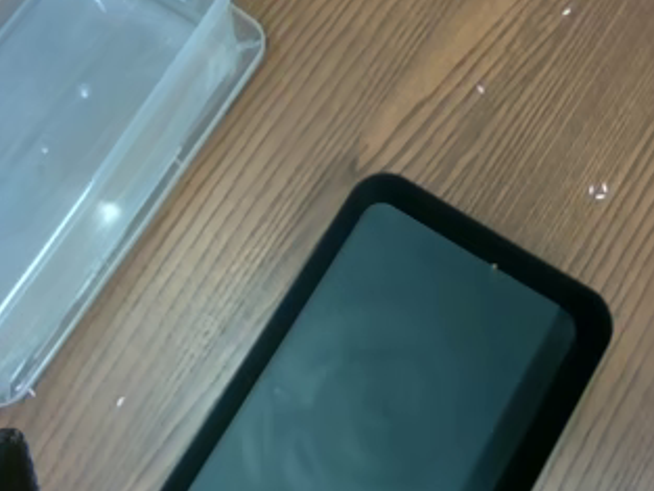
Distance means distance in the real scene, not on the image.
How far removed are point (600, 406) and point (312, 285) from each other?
20.7 centimetres

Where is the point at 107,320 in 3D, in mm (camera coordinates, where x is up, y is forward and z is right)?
(-50, 464, -147)

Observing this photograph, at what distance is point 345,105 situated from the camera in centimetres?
48.8

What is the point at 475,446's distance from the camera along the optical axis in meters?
0.439

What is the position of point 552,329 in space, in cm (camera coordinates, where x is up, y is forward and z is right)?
(-5.6, 45.0, 15.1)

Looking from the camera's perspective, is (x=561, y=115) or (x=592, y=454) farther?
(x=561, y=115)

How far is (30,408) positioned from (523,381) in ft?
1.065

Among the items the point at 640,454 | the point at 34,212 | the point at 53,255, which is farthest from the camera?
the point at 34,212

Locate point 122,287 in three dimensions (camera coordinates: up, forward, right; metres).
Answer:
(-0.028, 0.468, -0.139)

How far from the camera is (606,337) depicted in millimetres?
442

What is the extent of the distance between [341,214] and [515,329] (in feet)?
0.461

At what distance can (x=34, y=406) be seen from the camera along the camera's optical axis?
45.5 centimetres

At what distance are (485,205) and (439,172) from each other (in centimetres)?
4.0

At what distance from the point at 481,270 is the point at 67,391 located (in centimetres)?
28.7

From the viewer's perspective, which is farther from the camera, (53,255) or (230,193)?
(230,193)

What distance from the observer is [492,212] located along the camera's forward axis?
47.0 cm

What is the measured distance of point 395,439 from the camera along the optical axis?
44.2 centimetres

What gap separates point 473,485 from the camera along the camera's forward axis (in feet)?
1.425

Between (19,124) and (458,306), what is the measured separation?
0.333 meters

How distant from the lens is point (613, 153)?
1.558 ft

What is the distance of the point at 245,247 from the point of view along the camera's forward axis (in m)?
0.470

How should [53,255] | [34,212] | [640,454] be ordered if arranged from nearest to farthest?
[53,255] → [640,454] → [34,212]
